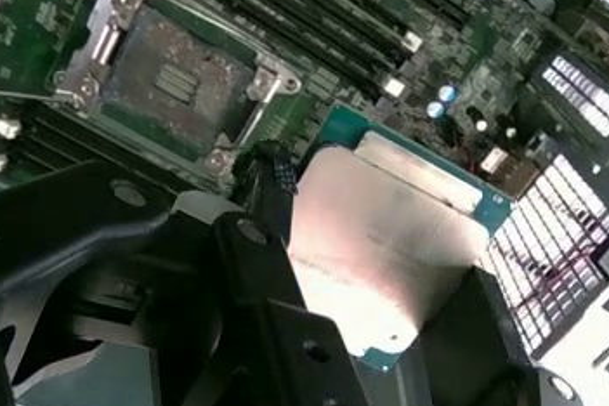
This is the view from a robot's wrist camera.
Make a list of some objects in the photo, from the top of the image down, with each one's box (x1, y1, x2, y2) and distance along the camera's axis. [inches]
1. metal cpu socket: [101, 7, 255, 153]; 13.0 in
2. black ram slot: [19, 108, 194, 194]; 13.5 in
3. black ram slot: [12, 141, 66, 177]; 13.6 in

